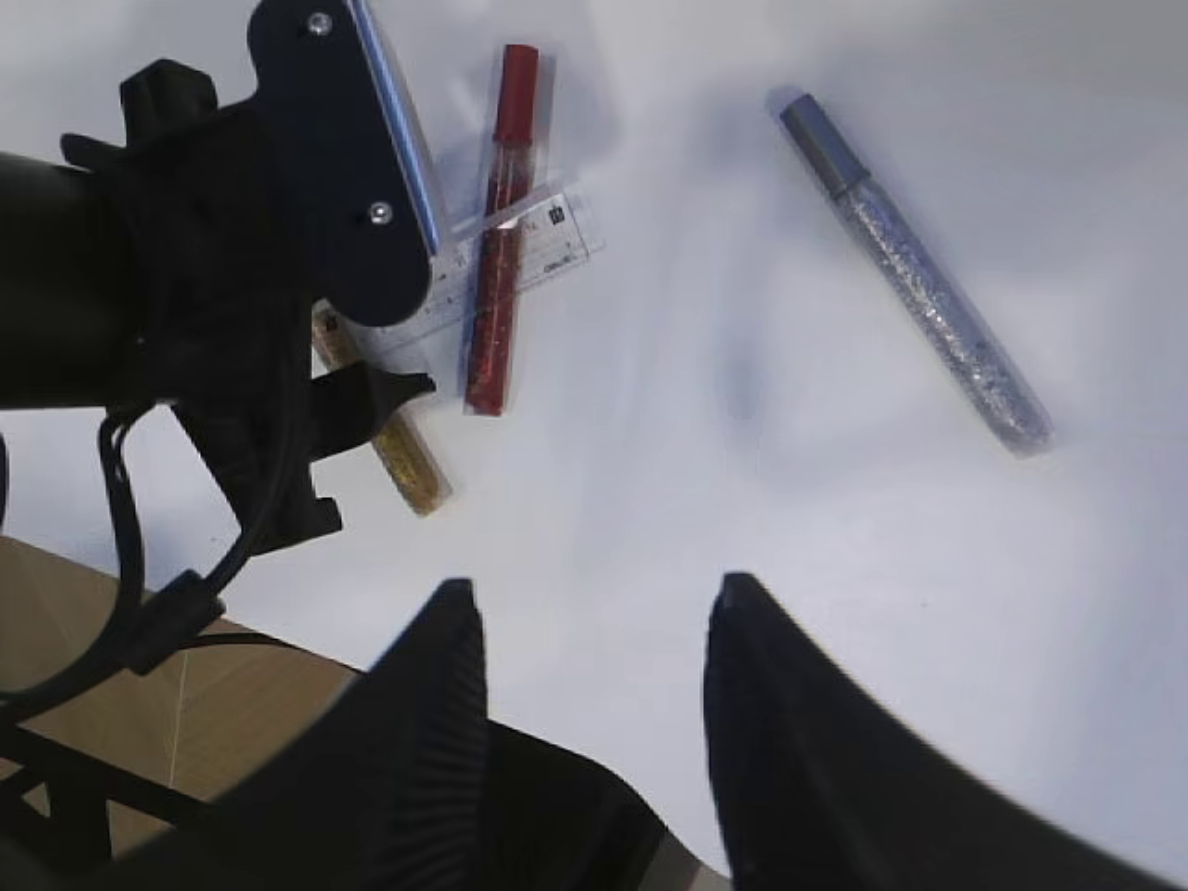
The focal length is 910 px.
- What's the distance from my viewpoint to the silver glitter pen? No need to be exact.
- Approximately 28 cm.
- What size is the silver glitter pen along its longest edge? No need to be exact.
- Approximately 13 cm.
